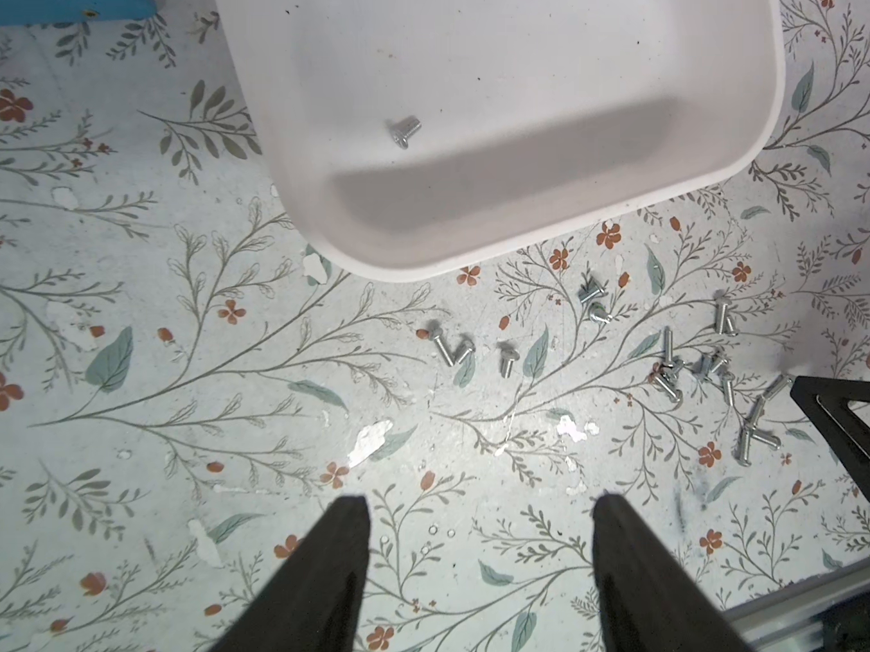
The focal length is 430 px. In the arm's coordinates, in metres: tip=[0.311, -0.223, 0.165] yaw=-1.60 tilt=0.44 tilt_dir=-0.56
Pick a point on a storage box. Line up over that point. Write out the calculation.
Storage box: pixel (535, 24)
Spot straight below the gripper: (427, 340)
Offset right in the image ≈ 0.063 m
Offset up in the image ≈ 0.166 m
Image right, in the arm's axes = (cos(yaw), sin(yaw)) = (cos(-1.60), sin(-1.60)) = (-0.029, -1.000)
Image up, in the arm's axes = (-sin(yaw), cos(yaw)) = (1.000, -0.029)
Move = offset right * image right + offset up * image up = 0.063 * (-0.029, -1.000) + 0.166 * (1.000, -0.029) = (0.164, -0.068) m
Goal = tip + move = (0.311, -0.223) + (0.164, -0.068) = (0.475, -0.291) m
Distance to move = sqrt(0.164^2 + (-0.068)^2) = 0.178 m
Lined up before the move (within 0.02 m)? 0.178 >= 0.02, so no
